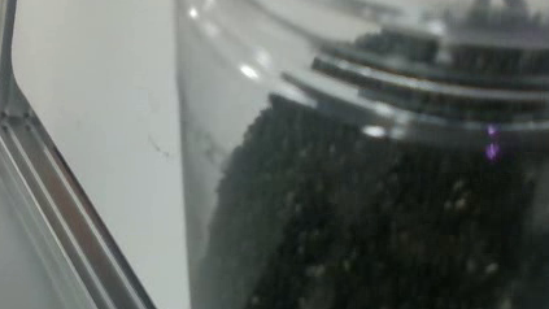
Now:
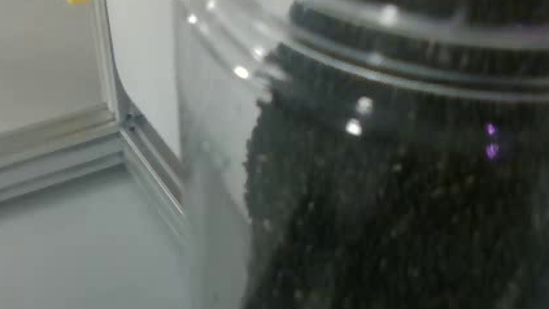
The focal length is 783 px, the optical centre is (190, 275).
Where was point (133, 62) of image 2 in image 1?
[32, 51]
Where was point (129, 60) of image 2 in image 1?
[28, 48]
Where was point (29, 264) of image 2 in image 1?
out of view
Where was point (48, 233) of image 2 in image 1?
out of view
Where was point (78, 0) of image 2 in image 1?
out of view
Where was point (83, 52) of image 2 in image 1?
out of view
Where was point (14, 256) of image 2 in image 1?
out of view
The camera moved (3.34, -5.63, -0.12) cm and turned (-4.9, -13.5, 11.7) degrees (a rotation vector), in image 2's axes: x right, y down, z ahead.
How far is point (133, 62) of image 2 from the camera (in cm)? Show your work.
Match in image 1: (32, 51)
Lens distortion: small
Without the rotation = (32, 51) rotated by (4.9, 13.5, -11.7) degrees = (167, 2)
Shift in y = 2 - 62 = -60 px
Pixels from centre = 2 - 275 = -273 px
Depth = (focal length * move down - pixels from centre * move ahead) / shift = (783 * (-5.63) - (-273) * (-0.12)) / (-60) = (-4408.29 - 32.76) / (-60) = -4441.05 / (-60) = 74.0 cm
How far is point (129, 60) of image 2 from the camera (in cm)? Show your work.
Match in image 1: (28, 48)
Lens distortion: small
Without the rotation = (28, 48) rotated by (4.9, 13.5, -11.7) degrees = (163, 0)
Shift in y = 0 - 60 = -60 px
Pixels from centre = 0 - 275 = -275 px
Depth = (focal length * move down - pixels from centre * move ahead) / shift = (783 * (-5.63) - (-275) * (-0.12)) / (-60) = (-4408.29 - 33) / (-60) = -4441.29 / (-60) = 74.0 cm
